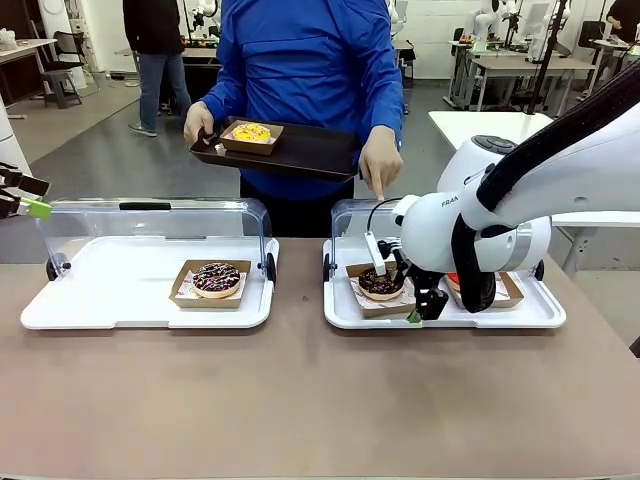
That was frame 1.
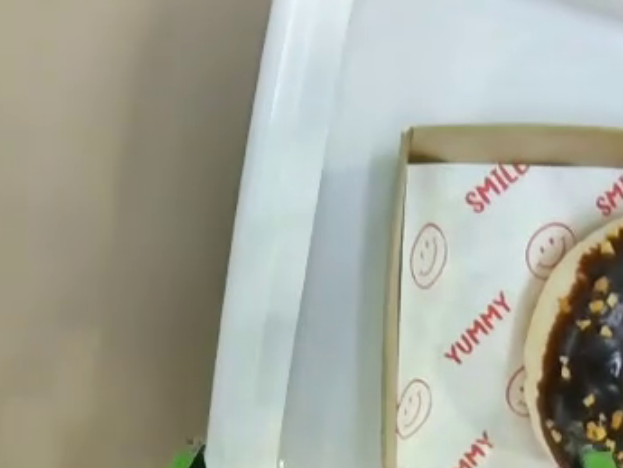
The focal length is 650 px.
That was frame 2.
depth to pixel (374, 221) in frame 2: 7.0 inches
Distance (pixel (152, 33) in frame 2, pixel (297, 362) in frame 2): 3.9 inches
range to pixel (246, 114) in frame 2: 6.9 inches
